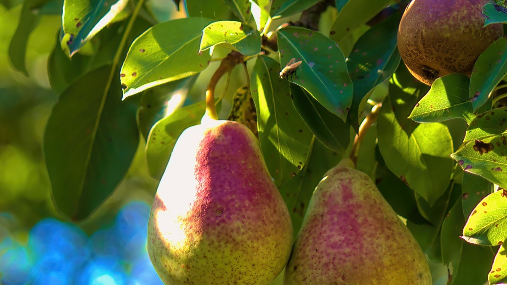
* **viewer distance to the leaf with brown spots seen at <505, 214> (millimeters):** 454
* **max dimension of the pear stem seen at <216, 78> (millimeters):** 33
* **camera depth of the diseased leaf seen at <279, 123> (millimeters):** 503
* **the pear stem seen at <216, 78> width across (millimeters):** 4
